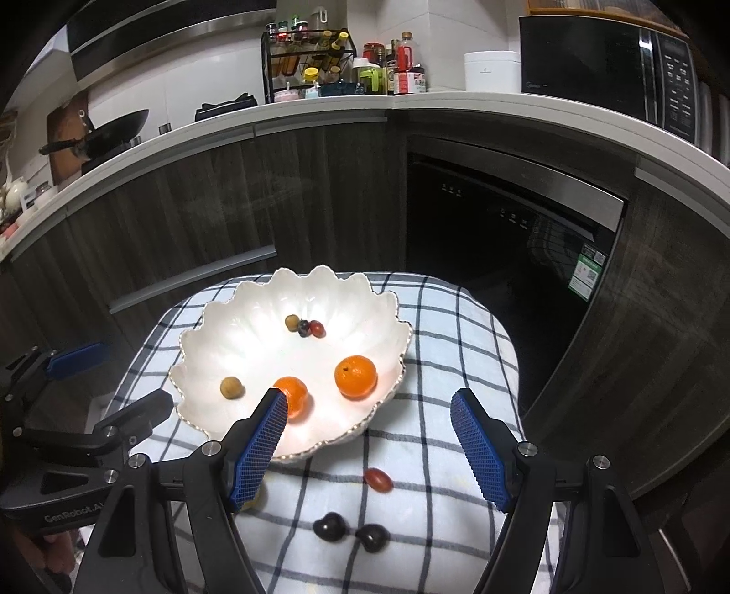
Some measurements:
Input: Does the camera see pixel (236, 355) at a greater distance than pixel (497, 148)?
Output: no
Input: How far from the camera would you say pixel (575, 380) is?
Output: 0.403 metres
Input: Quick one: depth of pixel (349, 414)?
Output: 0.282 metres
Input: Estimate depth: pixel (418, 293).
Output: 0.448 metres
